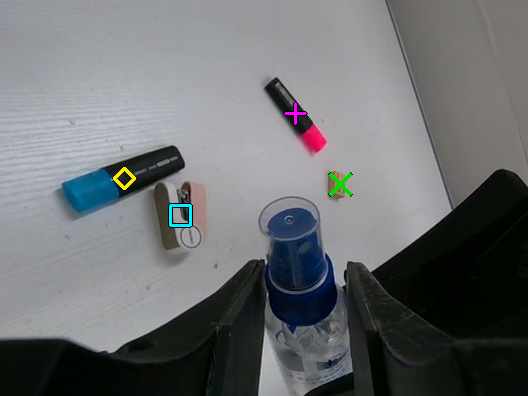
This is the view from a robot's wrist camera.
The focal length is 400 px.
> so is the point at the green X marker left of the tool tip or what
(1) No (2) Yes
1
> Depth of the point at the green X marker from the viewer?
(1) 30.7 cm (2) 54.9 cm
2
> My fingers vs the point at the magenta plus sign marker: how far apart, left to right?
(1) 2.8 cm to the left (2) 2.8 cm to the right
1
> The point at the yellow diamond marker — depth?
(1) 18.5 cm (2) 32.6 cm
2
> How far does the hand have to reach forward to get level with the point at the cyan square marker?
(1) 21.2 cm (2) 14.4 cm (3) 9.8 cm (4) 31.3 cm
2
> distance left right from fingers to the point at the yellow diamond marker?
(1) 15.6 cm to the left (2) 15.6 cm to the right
1
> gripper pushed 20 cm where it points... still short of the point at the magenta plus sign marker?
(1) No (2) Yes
2
